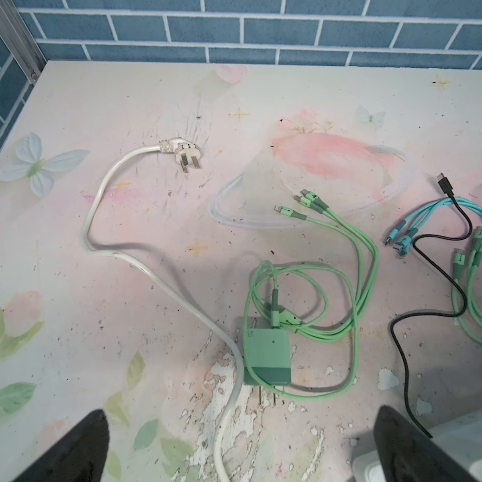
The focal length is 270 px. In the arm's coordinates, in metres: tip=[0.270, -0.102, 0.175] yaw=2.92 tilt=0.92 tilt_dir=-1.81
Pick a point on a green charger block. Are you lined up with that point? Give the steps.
Green charger block: at (266, 342)
Going straight down, the gripper lands at: (231, 411)
Offset right in the image ≈ 0.032 m
Offset up in the image ≈ 0.051 m
Image right, in the arm's axes = (cos(yaw), sin(yaw)) = (cos(2.92), sin(2.92)) = (-0.976, 0.220)
Image up, in the arm's axes = (-sin(yaw), cos(yaw)) = (-0.220, -0.976)
Move = offset right · image right + offset up · image up = 0.032 · (-0.976, 0.220) + 0.051 · (-0.220, -0.976) = (-0.042, -0.043) m
Target = tip + move = (0.270, -0.102) + (-0.042, -0.043) = (0.228, -0.145) m
Distance to move = √((-0.042)² + (-0.043)²) = 0.060 m
Lined up (within 0.02 m)? 0.060 ≥ 0.02, so no
